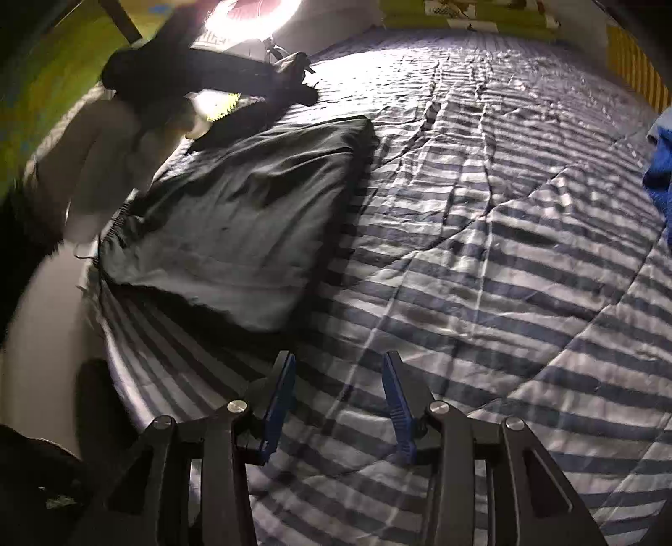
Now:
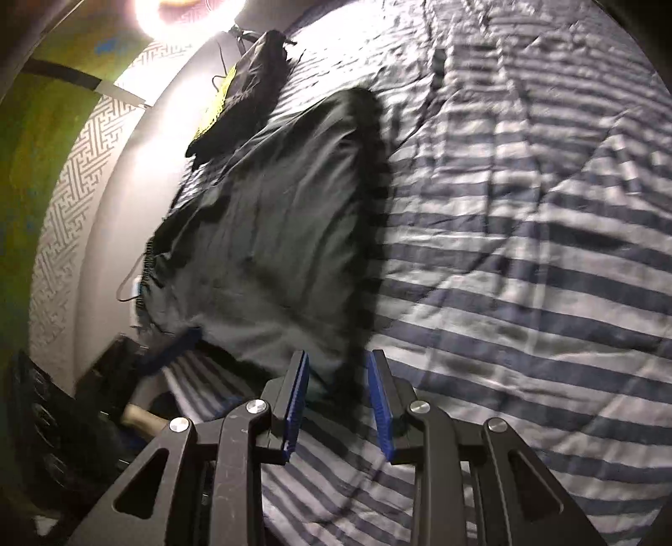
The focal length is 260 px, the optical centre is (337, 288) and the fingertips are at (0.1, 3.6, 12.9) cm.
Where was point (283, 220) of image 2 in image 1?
[268, 203]
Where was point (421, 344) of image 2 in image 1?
[383, 298]
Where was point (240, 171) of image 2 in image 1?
[237, 159]
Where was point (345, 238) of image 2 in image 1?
[324, 221]
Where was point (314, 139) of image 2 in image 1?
[314, 148]
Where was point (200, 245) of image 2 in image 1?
[177, 214]
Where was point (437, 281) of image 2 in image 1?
[402, 253]
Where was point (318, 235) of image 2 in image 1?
[298, 217]
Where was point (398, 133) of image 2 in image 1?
[387, 154]
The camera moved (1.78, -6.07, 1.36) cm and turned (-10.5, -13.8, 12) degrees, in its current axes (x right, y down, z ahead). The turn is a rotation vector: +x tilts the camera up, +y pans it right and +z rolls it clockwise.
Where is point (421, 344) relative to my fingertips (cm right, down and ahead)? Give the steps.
Match in image 1: (383, 298)
Lens distortion: small
With the camera's turn undone = (383, 298) rotated by (10.5, 13.8, -12) degrees = (449, 231)
Parallax in y = 231 - 344 = -113 px
Pixels from centre = 231 - 288 = -57 px
Depth = (focal length * move down - pixels from centre * move ahead) / parallax = (260 * (-6.07) - (-57) * 1.36) / (-113) = (-1578.2 - (-77.52)) / (-113) = -1500.68 / (-113) = 13.3 cm
Right of the camera ~ 4.5 cm
Down from the camera ~ 3.0 cm
Offset = (right, down, depth) - fingertips = (4.5, 3.0, 13.3) - (0.1, 3.6, 12.9) = (4.4, -0.6, 0.4) cm
Between the fingers? maybe
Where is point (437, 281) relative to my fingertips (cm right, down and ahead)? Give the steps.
Match in image 1: (402, 253)
Lens distortion: small
With the camera's turn undone = (402, 253) rotated by (10.5, 13.8, -12) degrees = (463, 175)
Parallax in y = 175 - 281 = -106 px
Pixels from centre = 175 - 288 = -113 px
Depth = (focal length * move down - pixels from centre * move ahead) / parallax = (260 * (-6.07) - (-113) * 1.36) / (-106) = (-1578.2 - (-153.68)) / (-106) = -1424.52 / (-106) = 13.4 cm
Right of the camera ~ 5.5 cm
Down from the camera ~ -0.4 cm
Offset = (right, down, depth) - fingertips = (5.5, -0.4, 13.4) - (0.1, 3.6, 12.9) = (5.4, -4.0, 0.5) cm
Between the fingers? no
